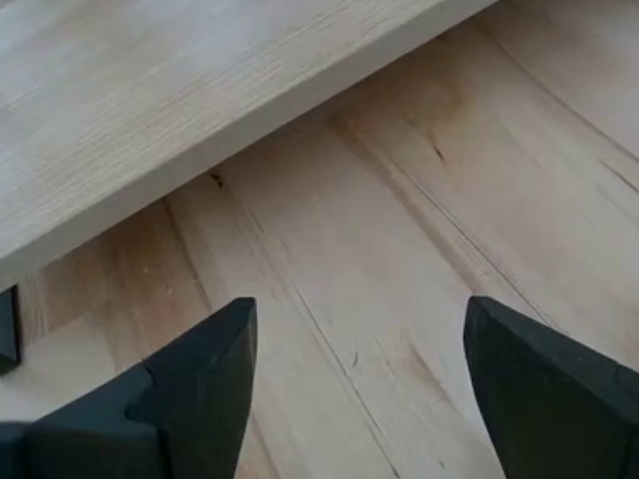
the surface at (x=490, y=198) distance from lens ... 18.5 centimeters.
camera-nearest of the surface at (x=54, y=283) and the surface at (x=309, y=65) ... The surface at (x=309, y=65).
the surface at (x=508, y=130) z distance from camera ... 20.0 centimeters.
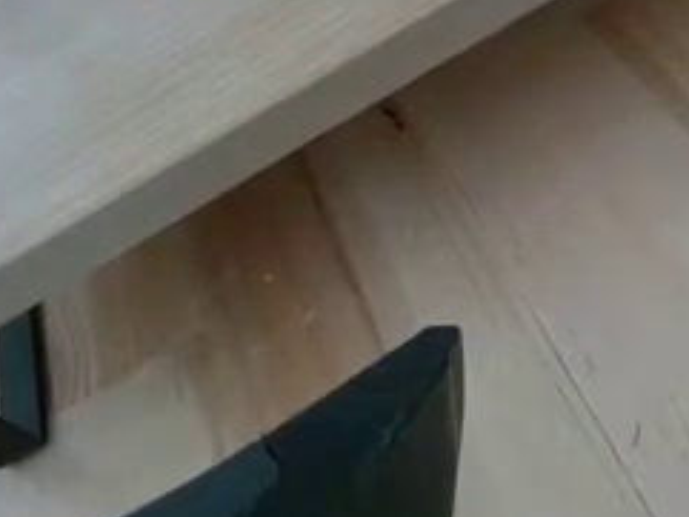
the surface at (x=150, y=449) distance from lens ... 21.3 centimeters.
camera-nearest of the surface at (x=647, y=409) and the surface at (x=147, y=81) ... The surface at (x=647, y=409).
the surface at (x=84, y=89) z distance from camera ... 21.5 centimeters.
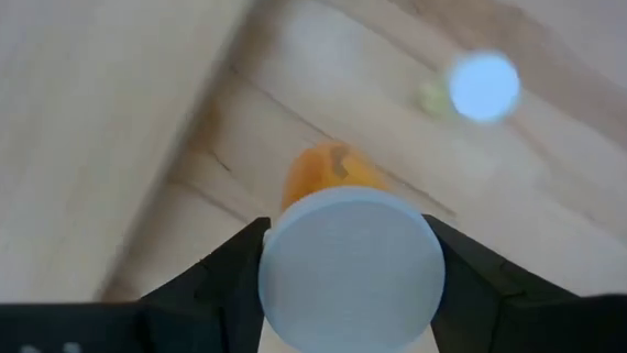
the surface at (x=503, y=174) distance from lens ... 20.3 centimeters.
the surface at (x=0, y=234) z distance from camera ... 17.0 centimeters.
